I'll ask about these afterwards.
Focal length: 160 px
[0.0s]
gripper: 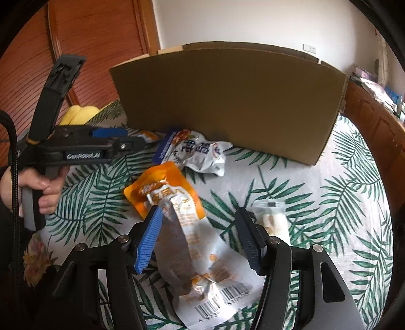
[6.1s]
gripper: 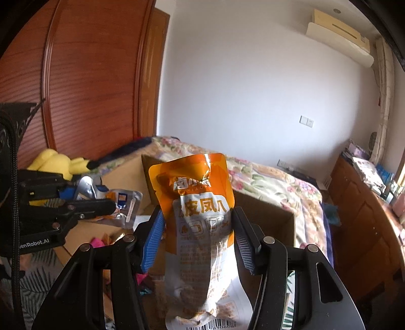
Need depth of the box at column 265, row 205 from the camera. ~227 millimetres
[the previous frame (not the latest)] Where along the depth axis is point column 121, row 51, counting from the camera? ~757 millimetres
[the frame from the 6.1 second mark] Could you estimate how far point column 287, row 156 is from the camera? ~1701 millimetres
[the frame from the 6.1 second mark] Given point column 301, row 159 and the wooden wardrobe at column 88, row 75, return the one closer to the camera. the wooden wardrobe at column 88, row 75
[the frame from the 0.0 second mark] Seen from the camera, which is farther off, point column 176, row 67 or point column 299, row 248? point column 176, row 67
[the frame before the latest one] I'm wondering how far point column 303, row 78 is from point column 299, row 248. ~134 millimetres
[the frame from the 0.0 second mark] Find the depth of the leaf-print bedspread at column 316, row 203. ~127 millimetres
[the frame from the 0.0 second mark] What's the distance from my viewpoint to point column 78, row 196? ~169 millimetres
